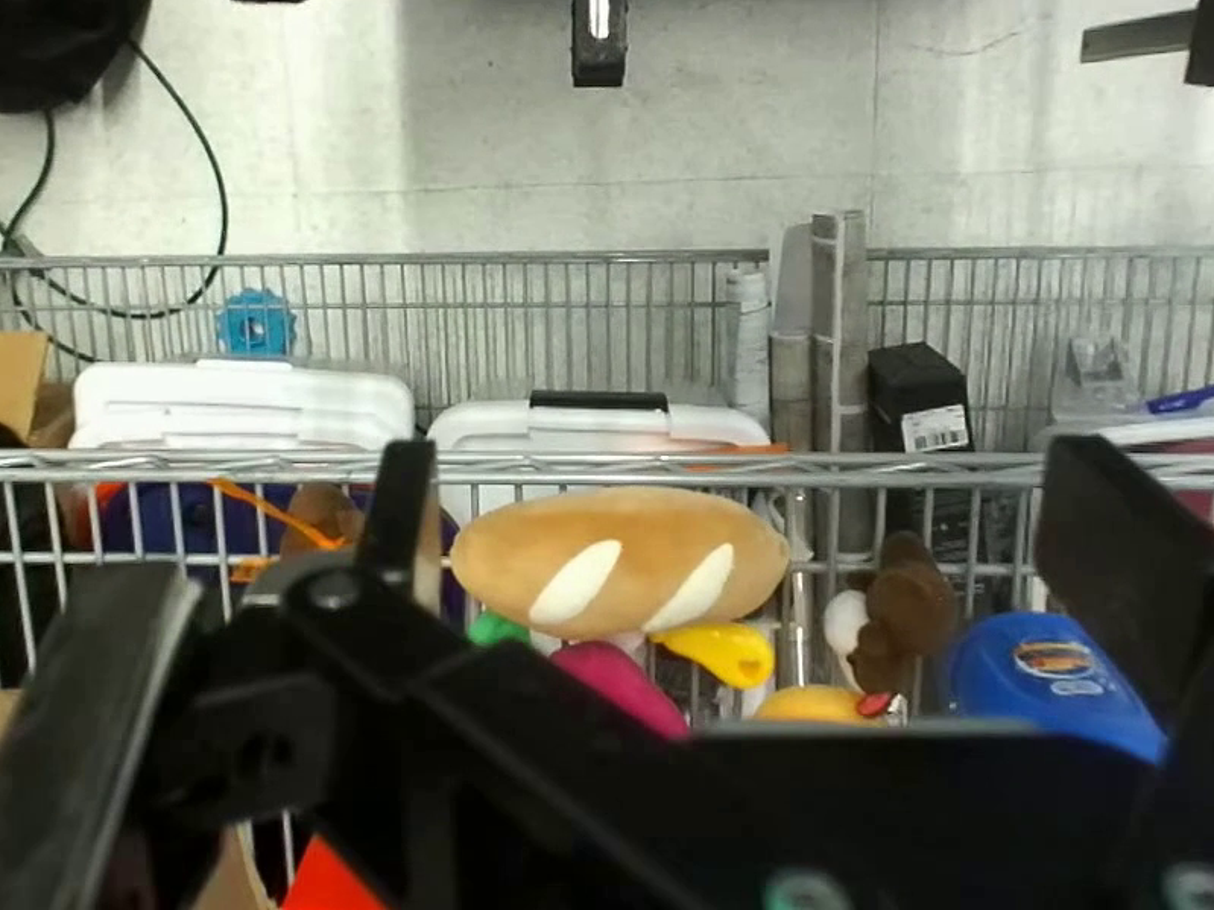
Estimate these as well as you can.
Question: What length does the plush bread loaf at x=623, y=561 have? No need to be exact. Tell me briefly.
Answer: I'd say 139 millimeters.

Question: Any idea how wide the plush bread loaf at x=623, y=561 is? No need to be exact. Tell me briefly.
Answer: About 59 millimeters.

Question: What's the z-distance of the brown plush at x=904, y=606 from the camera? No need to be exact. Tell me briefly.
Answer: About 457 millimeters.

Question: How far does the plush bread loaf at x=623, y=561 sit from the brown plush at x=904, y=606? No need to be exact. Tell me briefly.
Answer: Just about 118 millimeters.

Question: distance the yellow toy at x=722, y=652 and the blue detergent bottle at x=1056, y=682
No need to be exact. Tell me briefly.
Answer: Around 135 millimeters, point to point.

